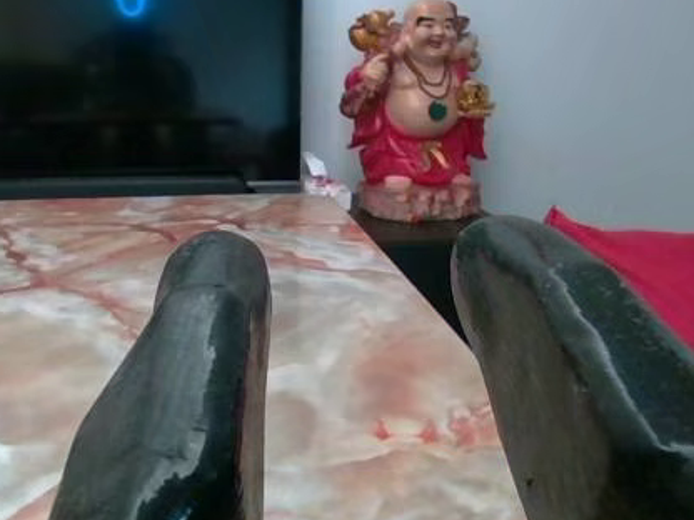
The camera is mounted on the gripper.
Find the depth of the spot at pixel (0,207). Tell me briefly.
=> The range from the camera to the spot at pixel (0,207) is 79.5 cm.
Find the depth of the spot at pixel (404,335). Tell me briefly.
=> The range from the camera to the spot at pixel (404,335) is 46.3 cm.
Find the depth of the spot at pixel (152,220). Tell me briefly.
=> The range from the camera to the spot at pixel (152,220) is 74.8 cm.
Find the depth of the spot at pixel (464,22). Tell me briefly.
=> The range from the camera to the spot at pixel (464,22) is 151.9 cm.
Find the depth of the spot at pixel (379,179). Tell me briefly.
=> The range from the camera to the spot at pixel (379,179) is 149.9 cm.
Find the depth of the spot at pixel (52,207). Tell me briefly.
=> The range from the camera to the spot at pixel (52,207) is 80.7 cm.
